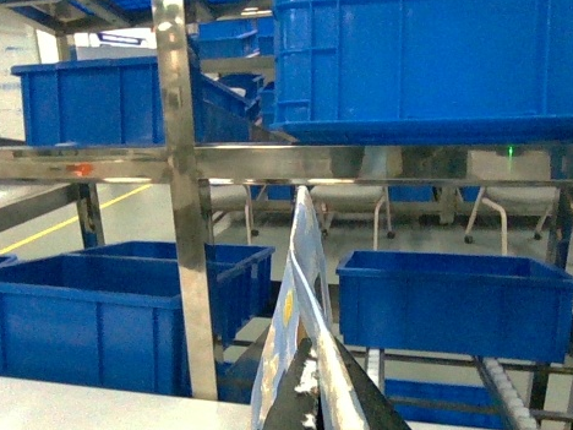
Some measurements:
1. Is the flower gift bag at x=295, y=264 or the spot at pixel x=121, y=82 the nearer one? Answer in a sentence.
Looking at the flower gift bag at x=295, y=264 and the spot at pixel x=121, y=82, what sits nearer the lens is the flower gift bag at x=295, y=264.
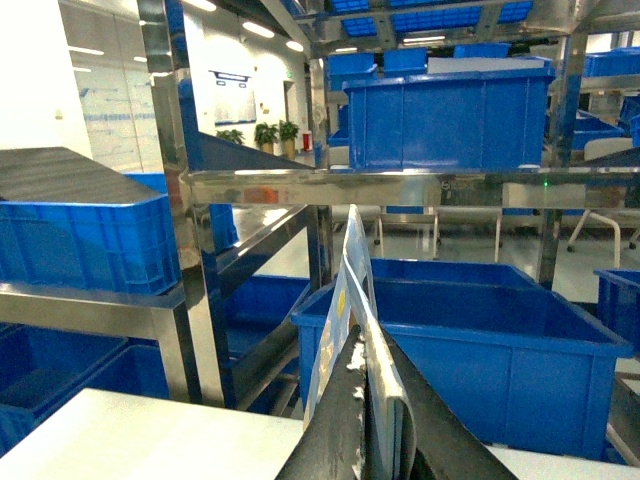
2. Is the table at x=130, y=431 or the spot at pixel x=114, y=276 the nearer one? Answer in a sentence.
Looking at the table at x=130, y=431 and the spot at pixel x=114, y=276, what sits nearer the lens is the table at x=130, y=431.
